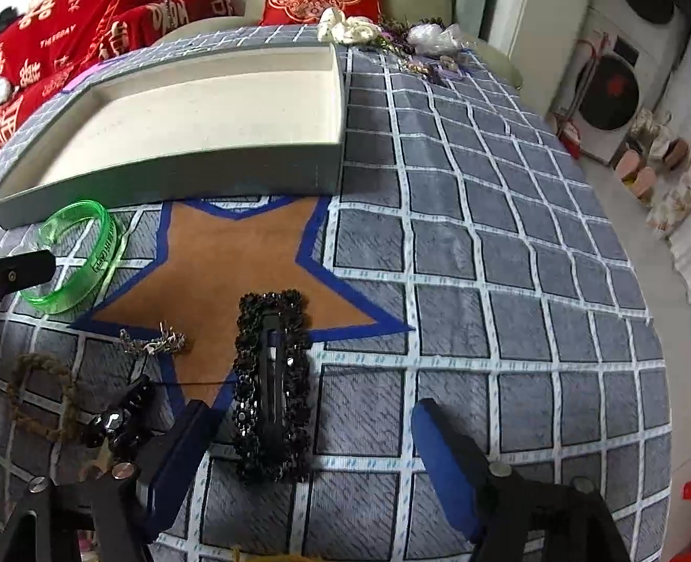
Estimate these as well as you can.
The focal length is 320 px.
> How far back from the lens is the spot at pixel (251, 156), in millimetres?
about 150 mm
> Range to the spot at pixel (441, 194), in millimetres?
about 187 mm
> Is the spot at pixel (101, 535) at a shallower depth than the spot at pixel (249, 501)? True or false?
true
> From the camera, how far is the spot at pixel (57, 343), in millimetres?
about 116 mm
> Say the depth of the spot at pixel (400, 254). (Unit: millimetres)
about 159 mm
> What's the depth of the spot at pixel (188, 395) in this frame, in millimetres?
about 114 mm
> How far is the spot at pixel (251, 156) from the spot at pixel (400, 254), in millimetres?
about 89 mm
